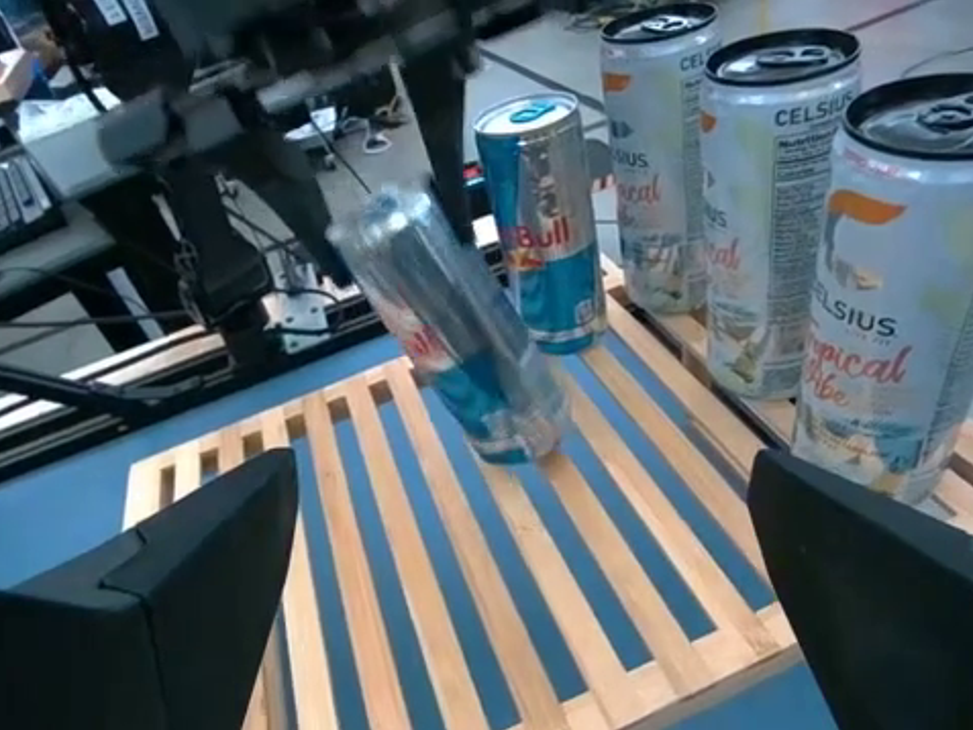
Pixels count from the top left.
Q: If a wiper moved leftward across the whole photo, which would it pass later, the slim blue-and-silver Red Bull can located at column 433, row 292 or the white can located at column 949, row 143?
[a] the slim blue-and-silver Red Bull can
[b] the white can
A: [a] the slim blue-and-silver Red Bull can
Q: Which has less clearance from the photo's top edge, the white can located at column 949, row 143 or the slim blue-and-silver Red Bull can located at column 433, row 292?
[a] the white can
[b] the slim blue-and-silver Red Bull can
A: [a] the white can
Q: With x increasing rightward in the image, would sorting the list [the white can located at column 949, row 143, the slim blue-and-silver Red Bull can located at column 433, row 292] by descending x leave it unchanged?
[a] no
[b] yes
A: [b] yes
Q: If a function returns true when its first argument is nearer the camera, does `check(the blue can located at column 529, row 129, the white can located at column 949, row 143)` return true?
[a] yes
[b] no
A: [b] no
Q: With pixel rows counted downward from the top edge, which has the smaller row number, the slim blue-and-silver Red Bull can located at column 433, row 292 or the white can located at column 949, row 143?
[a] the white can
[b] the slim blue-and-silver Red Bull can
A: [a] the white can
